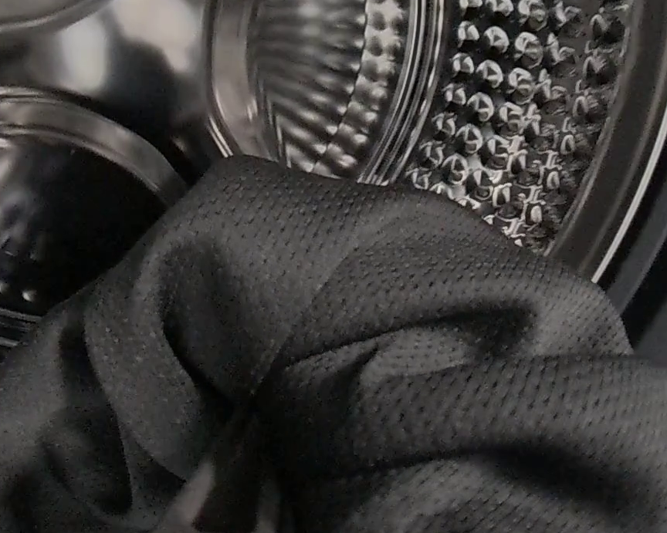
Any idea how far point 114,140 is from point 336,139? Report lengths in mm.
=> Approximately 178 mm.
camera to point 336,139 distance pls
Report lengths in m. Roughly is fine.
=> I'd estimate 0.32 m.
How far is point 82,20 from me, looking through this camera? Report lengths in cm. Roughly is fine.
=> The depth is 16 cm.
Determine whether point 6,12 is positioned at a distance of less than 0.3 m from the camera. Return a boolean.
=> True
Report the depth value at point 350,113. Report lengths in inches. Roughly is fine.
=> Estimated at 12 in.
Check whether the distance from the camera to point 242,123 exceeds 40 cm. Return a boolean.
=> False
